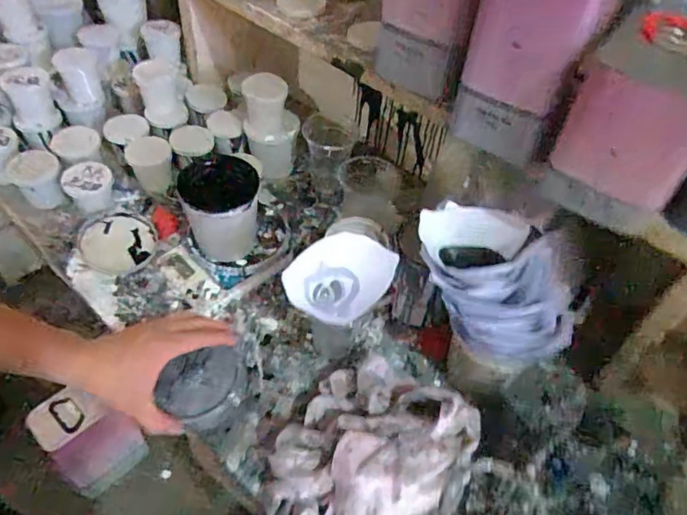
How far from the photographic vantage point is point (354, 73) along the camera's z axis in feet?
2.22

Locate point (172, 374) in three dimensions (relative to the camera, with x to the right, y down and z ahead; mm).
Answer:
(-177, 122, 544)

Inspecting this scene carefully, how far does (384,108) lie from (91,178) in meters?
0.47

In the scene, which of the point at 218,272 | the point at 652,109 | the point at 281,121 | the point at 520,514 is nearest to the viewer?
the point at 652,109

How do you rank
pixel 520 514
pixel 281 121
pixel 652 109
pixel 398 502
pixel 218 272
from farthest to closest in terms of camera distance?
pixel 281 121 → pixel 218 272 → pixel 520 514 → pixel 398 502 → pixel 652 109

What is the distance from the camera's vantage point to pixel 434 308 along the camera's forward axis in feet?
2.25

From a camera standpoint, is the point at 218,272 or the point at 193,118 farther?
the point at 193,118

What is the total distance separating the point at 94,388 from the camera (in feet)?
1.64

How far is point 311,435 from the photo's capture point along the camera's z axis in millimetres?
568

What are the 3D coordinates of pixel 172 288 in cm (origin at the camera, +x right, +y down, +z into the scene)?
(-24.7, 4.5, 75.6)

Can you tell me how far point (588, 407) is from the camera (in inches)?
26.16

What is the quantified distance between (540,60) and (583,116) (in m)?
0.50

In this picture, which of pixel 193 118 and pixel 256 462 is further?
pixel 193 118

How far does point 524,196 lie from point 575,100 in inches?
5.20

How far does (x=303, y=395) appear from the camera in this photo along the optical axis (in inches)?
26.71

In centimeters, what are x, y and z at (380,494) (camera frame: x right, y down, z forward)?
(3.4, 22.3, 49.2)

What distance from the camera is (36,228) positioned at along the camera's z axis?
0.79m

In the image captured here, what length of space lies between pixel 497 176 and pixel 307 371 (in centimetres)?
34.5

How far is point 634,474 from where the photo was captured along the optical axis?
2.074ft

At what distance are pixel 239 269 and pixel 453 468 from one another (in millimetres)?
392

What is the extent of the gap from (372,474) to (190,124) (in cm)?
62.7

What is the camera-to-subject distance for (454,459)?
1.747 ft

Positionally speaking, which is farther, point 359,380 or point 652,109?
point 359,380
